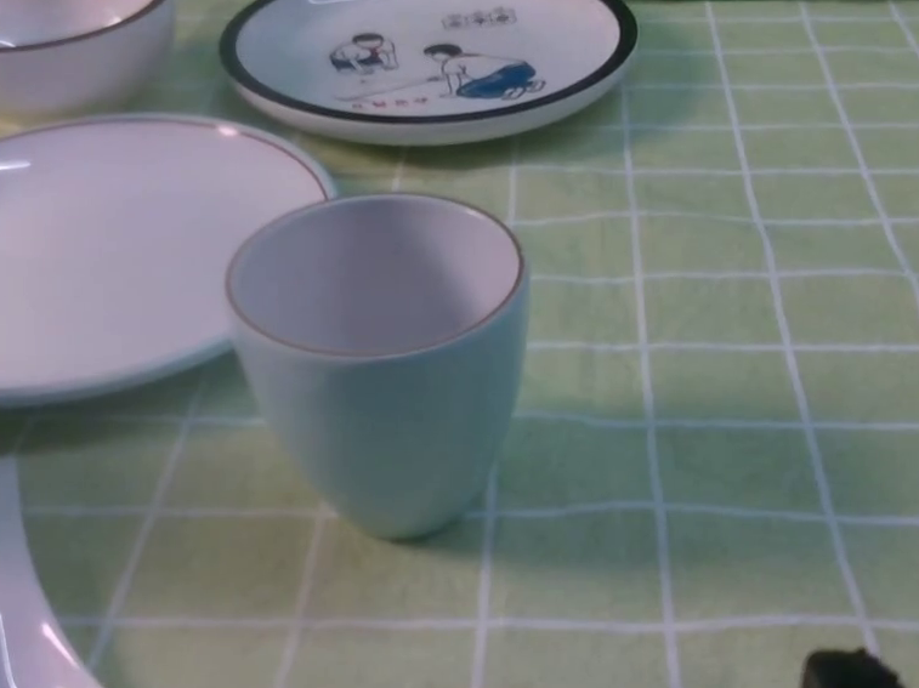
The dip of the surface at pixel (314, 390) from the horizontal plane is 86 deg.
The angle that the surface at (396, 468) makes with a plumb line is 10 deg.
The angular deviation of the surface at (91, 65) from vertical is 20 deg.
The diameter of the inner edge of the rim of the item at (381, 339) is 6.9 cm.
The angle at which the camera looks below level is 37 deg.
